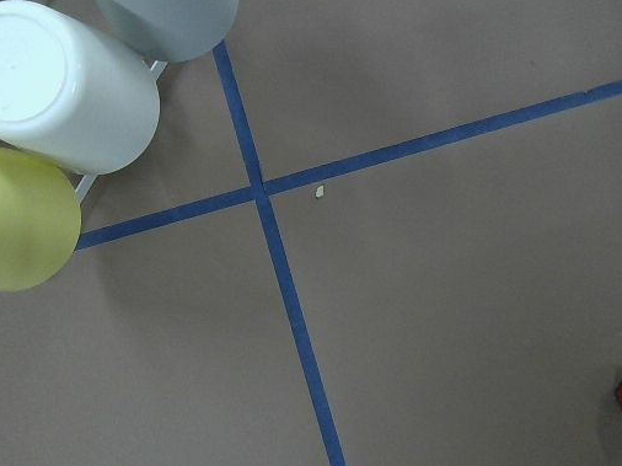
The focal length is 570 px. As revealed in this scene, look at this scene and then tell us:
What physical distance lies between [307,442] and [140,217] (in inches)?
7.42

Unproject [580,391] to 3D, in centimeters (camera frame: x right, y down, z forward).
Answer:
(18.2, 10.7, 38.0)

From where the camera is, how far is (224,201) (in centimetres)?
39.2

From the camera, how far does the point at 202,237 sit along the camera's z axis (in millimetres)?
391

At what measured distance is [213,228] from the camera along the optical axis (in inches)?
15.38

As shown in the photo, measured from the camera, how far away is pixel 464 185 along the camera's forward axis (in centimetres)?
38.9

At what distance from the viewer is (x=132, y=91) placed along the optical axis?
28.3 centimetres

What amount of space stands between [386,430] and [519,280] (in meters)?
0.135

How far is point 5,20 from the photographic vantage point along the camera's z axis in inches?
9.37

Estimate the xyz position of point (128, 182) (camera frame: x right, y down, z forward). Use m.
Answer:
(-0.124, -0.034, 0.393)

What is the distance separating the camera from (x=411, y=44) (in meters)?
0.394

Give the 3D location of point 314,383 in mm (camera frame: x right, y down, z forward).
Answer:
(2, 101, 384)

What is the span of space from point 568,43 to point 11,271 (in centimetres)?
37.3

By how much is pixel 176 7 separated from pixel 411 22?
0.604 ft

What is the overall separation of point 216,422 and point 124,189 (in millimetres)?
168

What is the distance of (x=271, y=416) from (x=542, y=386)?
184 mm

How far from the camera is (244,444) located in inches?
15.08

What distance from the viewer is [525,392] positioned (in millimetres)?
381
